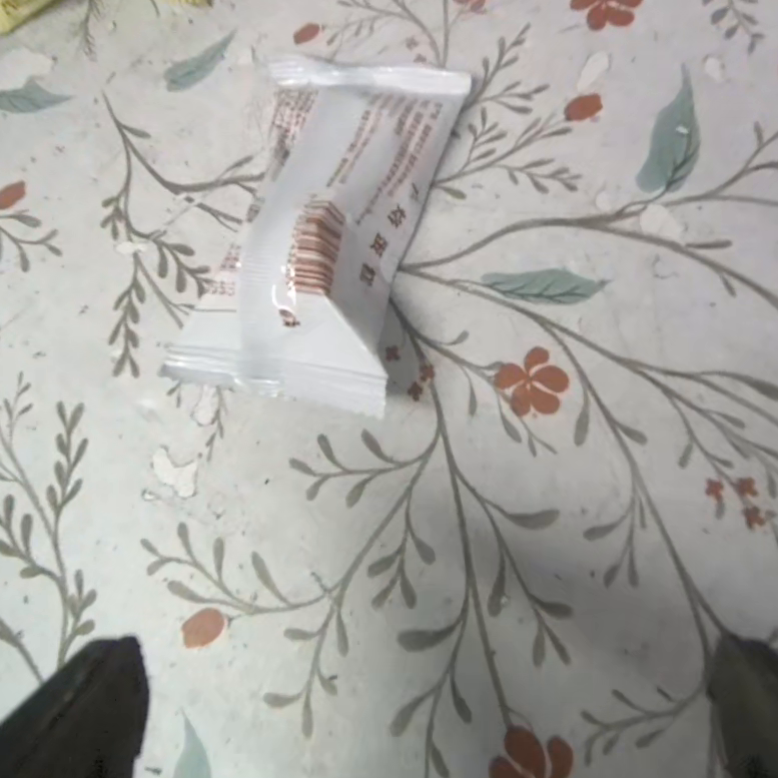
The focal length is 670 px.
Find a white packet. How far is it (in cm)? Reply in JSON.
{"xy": [282, 326], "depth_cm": 14.7}
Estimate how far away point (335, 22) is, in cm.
19.6
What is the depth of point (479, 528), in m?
0.148
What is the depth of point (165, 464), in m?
0.168
